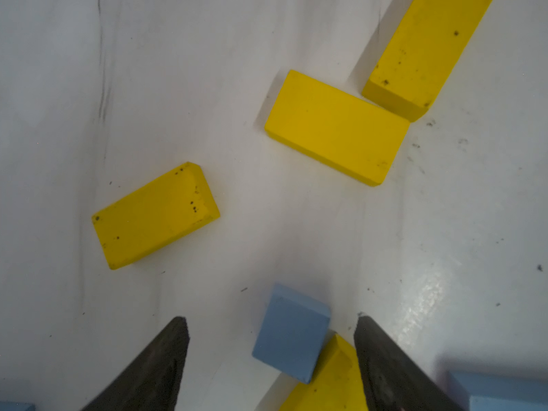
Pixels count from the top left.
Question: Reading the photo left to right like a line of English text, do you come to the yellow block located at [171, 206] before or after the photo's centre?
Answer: before

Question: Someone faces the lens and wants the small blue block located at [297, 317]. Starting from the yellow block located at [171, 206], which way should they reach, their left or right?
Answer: left

